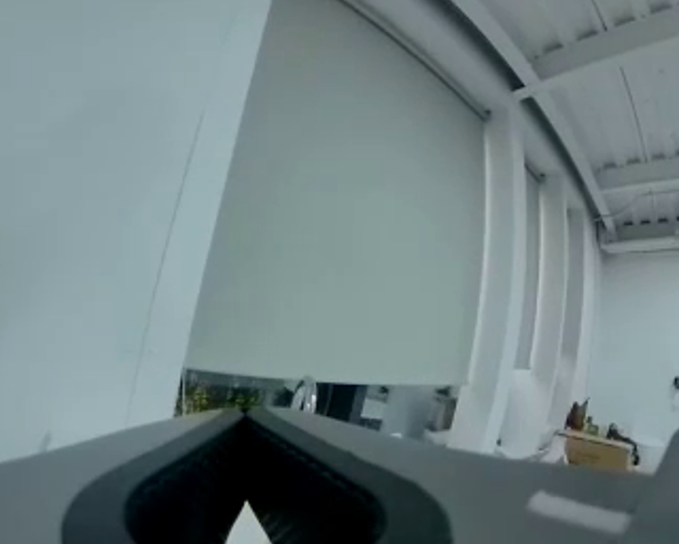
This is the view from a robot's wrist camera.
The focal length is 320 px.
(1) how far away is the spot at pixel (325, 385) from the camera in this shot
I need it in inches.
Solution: ~48.6 inches
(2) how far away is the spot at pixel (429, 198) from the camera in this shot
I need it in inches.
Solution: ~59.0 inches
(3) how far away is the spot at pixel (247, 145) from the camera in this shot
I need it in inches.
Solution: ~34.7 inches
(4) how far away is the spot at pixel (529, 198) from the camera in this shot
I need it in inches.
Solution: ~101.6 inches
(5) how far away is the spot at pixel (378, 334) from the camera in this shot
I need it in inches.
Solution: ~48.9 inches
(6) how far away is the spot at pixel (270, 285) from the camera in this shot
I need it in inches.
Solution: ~36.5 inches
